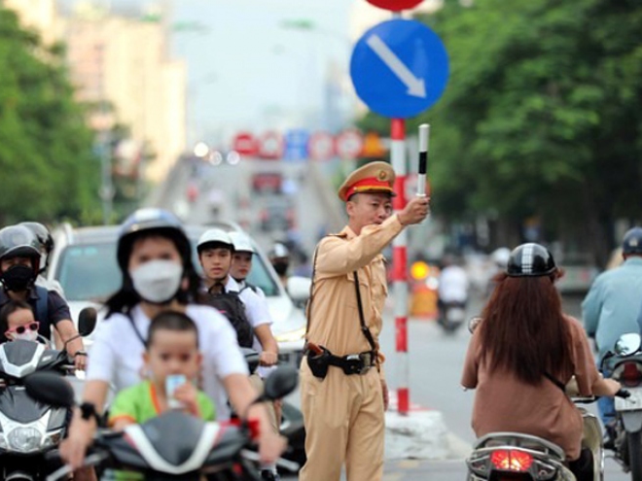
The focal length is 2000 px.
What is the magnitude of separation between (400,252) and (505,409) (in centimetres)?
617

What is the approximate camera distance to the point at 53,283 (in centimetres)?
1065

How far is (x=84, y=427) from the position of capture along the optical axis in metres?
6.19

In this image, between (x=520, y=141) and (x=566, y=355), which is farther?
(x=520, y=141)

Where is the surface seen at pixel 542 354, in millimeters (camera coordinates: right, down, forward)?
(856, 440, 7720)

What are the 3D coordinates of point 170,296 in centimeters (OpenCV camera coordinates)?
(-47, 18, 631)

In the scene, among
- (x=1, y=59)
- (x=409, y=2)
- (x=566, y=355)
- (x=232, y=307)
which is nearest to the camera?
(x=566, y=355)

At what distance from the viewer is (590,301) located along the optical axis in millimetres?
13260

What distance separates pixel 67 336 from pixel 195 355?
363 centimetres

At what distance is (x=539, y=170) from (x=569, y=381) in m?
39.1

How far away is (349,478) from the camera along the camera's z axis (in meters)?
9.09

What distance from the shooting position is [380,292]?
929 cm

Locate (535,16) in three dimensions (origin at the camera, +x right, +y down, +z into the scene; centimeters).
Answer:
(507, -531, 4718)

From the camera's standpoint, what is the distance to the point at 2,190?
212 ft

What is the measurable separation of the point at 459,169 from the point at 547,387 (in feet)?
172

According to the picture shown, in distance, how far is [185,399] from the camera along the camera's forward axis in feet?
20.2

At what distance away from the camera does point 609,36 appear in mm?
43921

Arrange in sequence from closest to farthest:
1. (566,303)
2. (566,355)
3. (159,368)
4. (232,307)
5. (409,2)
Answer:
(159,368) → (566,355) → (232,307) → (409,2) → (566,303)

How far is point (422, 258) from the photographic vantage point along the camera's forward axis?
7778 centimetres

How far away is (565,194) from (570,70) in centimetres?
1008

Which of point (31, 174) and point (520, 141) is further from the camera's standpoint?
point (31, 174)

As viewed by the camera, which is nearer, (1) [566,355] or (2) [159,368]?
(2) [159,368]

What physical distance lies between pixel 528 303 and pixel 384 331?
3335cm
